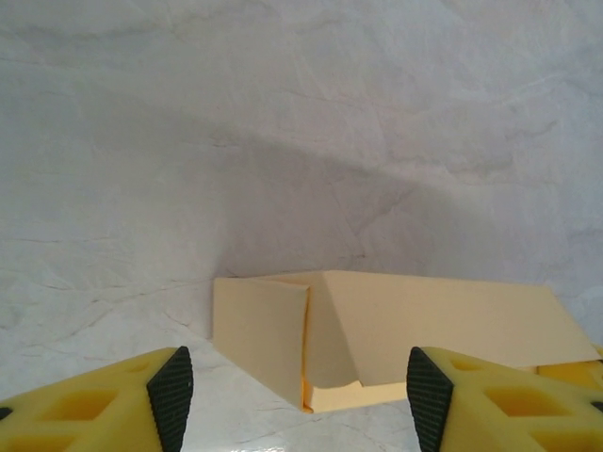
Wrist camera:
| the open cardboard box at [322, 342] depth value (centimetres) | 12.9 |
